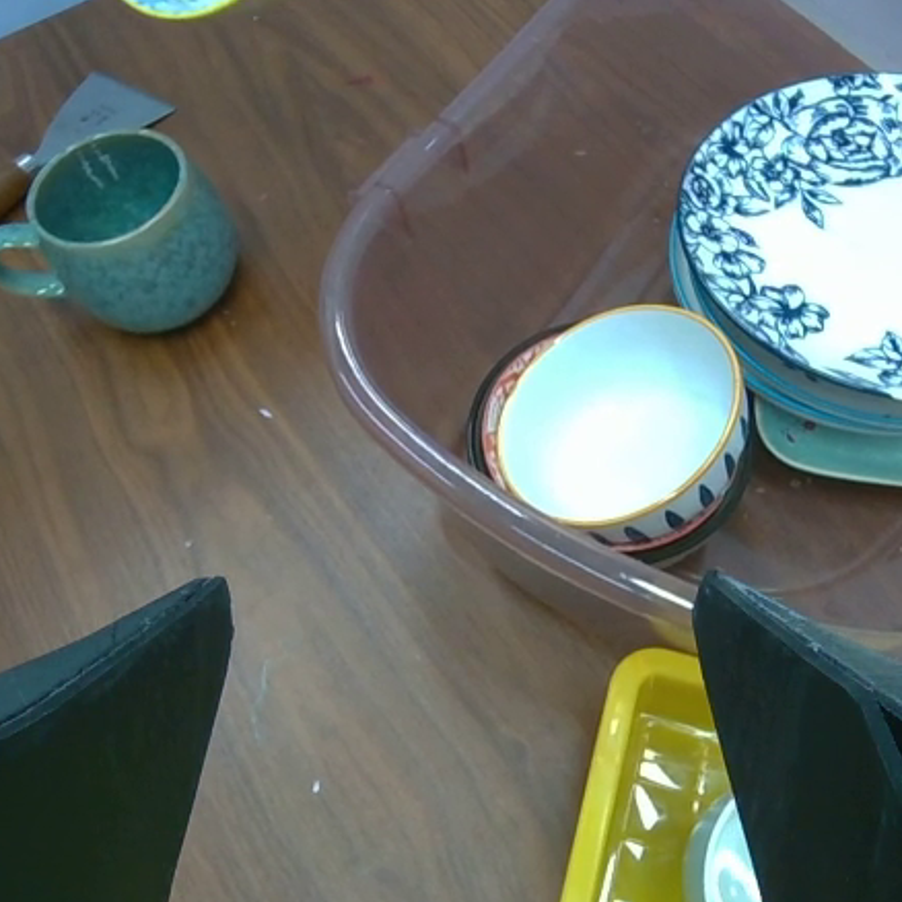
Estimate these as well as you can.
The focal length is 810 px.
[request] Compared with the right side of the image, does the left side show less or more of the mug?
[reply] more
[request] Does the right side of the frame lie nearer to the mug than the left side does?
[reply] no
